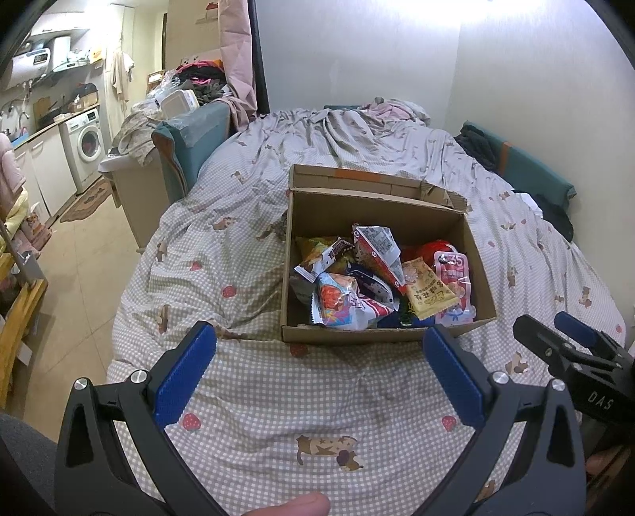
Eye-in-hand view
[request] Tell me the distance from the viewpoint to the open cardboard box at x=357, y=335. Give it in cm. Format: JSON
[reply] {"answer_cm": 25}
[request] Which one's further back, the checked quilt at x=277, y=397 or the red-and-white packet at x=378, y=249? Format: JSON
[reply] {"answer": "red-and-white packet"}
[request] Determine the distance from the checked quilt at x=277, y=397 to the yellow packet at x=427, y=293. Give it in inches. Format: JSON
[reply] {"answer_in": 9}
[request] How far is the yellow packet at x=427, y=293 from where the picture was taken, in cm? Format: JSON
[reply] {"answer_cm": 29}
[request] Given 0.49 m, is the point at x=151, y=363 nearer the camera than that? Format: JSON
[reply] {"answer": true}
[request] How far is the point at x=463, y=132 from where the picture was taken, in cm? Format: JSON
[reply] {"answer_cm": 117}
